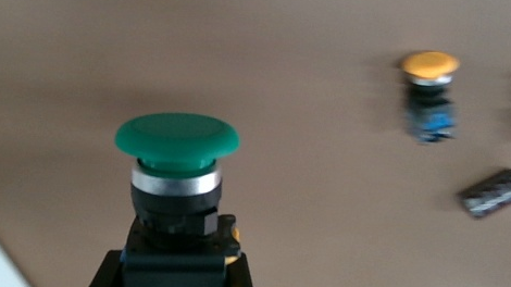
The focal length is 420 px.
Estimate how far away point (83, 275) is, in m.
0.481
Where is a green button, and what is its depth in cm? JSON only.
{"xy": [181, 145], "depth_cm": 13.5}
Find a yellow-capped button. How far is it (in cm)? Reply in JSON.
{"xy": [425, 65], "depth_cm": 36.1}
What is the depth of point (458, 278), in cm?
50.6
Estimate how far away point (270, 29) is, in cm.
37.2
